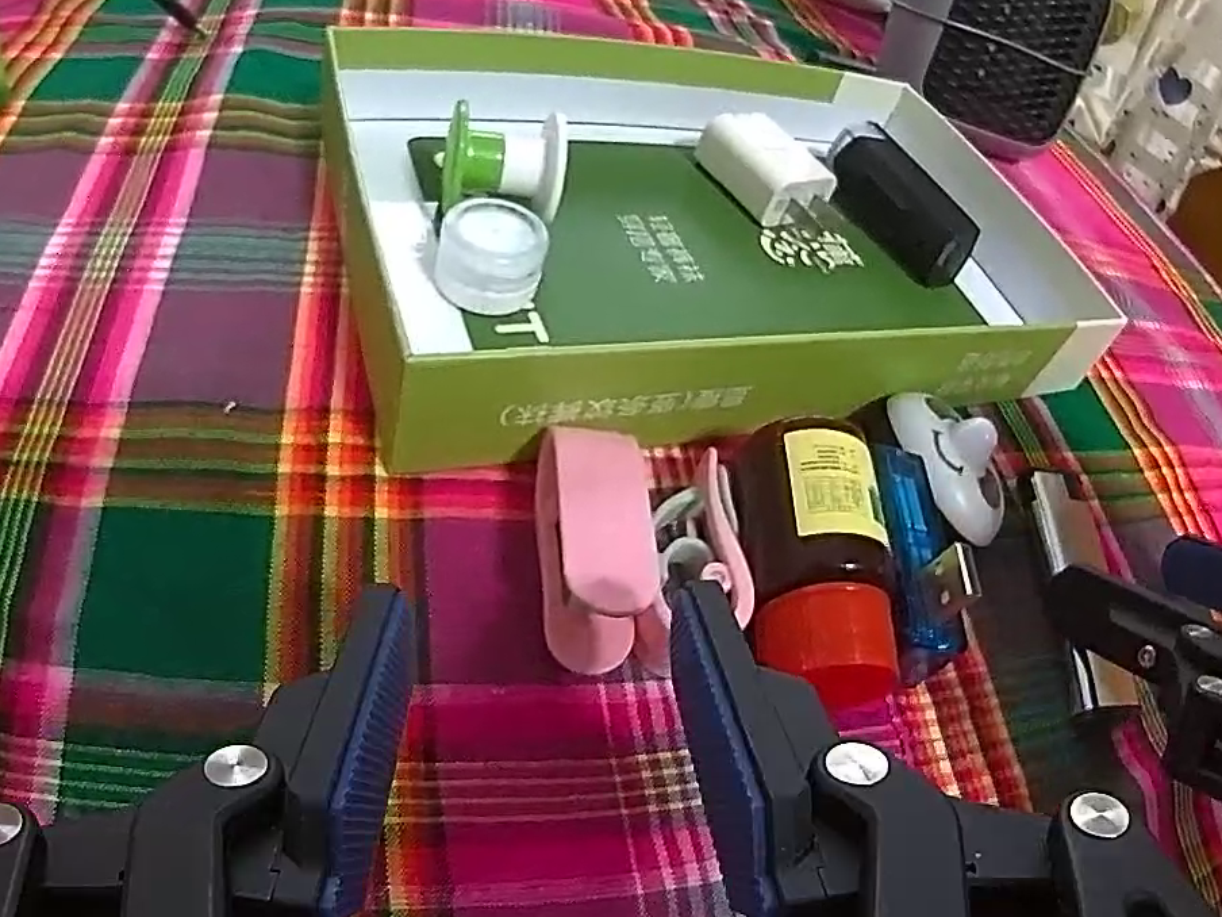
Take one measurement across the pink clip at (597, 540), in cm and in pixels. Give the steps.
True size ≈ 4.7 cm
Opposite edges: (589, 430), (608, 671)
Size in the image = √((608 - 589)² + (671 - 430)²) = 242 px
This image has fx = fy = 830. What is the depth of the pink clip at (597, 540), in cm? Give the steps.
Depth = focal length · true size / size in the image = 830 · 4.7 / 242 = 16.1 cm
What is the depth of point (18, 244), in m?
0.20
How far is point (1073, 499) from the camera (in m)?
0.20
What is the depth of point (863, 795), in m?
0.07
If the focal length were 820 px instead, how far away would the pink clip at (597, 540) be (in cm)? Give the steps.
Depth = focal length · true size / size in the image = 820 · 4.7 / 242 = 15.9 cm
